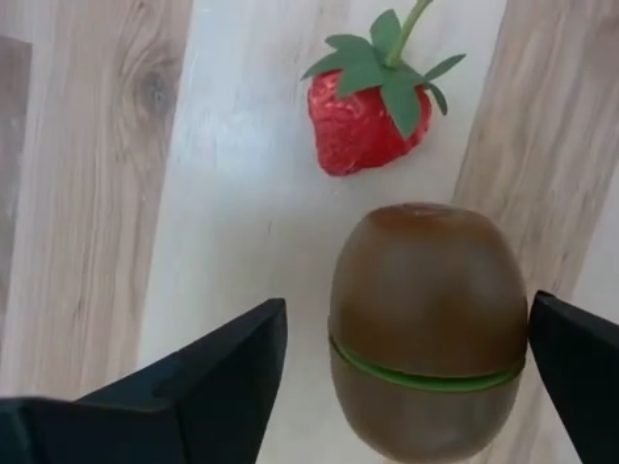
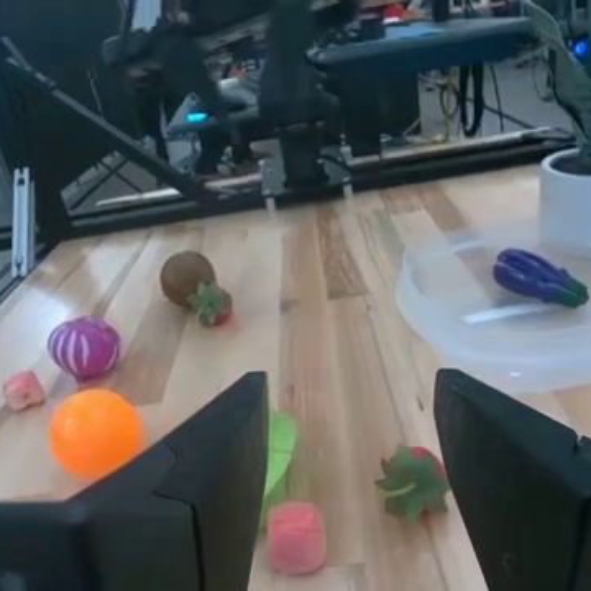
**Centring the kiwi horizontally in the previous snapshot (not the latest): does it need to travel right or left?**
left

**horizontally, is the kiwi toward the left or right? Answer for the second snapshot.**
left

